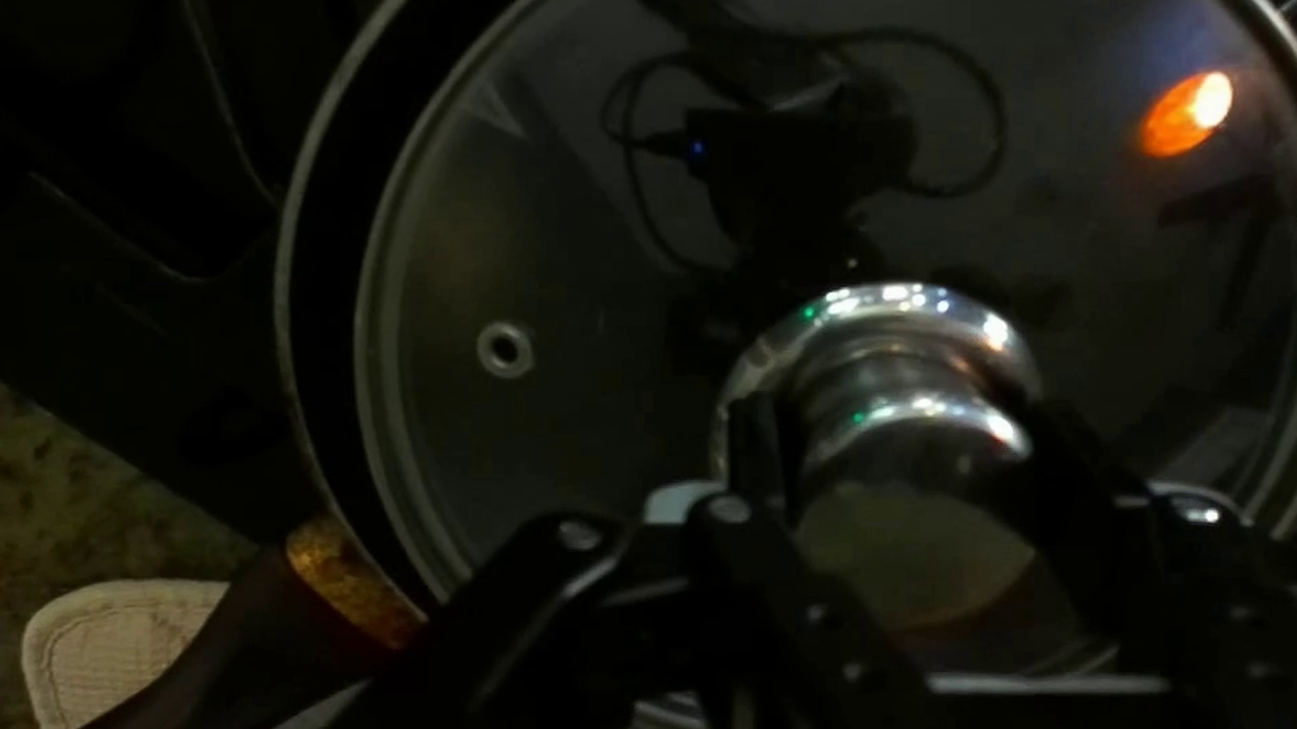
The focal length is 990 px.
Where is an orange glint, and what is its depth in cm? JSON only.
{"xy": [1186, 115], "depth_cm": 17.7}
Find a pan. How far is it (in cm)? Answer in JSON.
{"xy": [321, 276], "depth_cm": 17.9}
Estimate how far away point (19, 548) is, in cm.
31.3
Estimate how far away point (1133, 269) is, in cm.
19.0
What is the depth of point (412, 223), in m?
0.177
